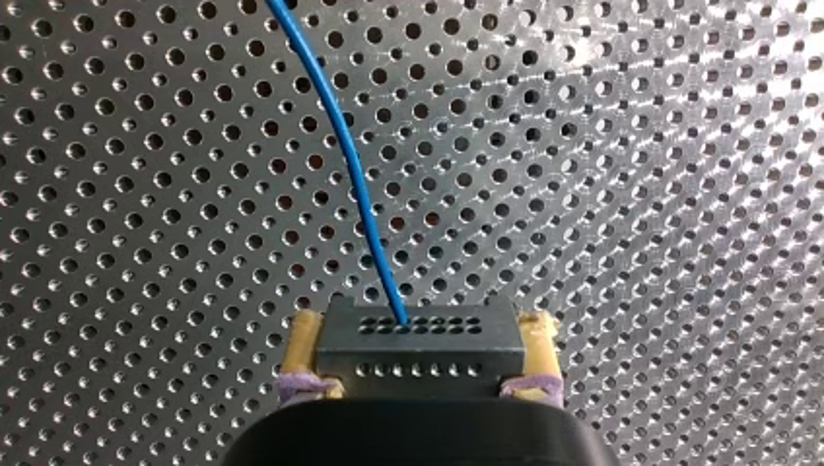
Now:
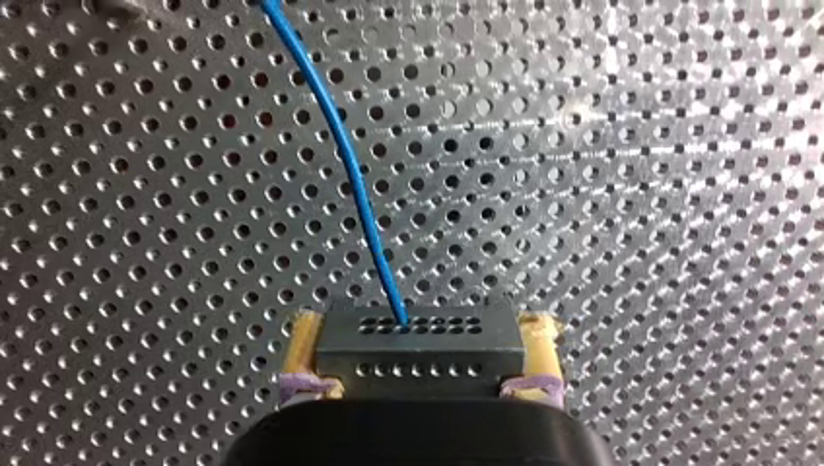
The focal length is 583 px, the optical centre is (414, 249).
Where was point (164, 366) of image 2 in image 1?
[176, 348]
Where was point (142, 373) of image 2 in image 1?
[155, 357]
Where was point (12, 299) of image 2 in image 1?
[15, 291]
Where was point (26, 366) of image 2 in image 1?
[36, 357]
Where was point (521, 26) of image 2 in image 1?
out of view
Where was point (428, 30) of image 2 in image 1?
out of view
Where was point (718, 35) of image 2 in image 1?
out of view
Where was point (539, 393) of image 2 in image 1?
on the gripper
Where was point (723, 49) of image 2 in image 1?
out of view
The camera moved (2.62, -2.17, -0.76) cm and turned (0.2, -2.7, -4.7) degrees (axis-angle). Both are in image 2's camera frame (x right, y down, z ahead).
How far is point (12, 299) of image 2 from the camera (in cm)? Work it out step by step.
In image 1: (15, 291)
Lens distortion: small
With the camera's turn undone = (15, 291) rotated by (-0.2, 2.7, 4.7) degrees = (52, 261)
Shift in x = 52 - 12 = 40 px
Pixels from centre = 52 - 414 = -362 px
Depth = (focal length · move right - pixels from centre · move ahead) / shift = (583 · 2.62 - (-362) · (-0.76)) / 40 = (1527.46 - 275.12) / 40 = 1252.34 / 40 = 31.3 cm
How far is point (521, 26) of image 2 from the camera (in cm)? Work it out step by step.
In image 1: out of view, so can't triangulate
Depth by eye ≈ 30.3 cm
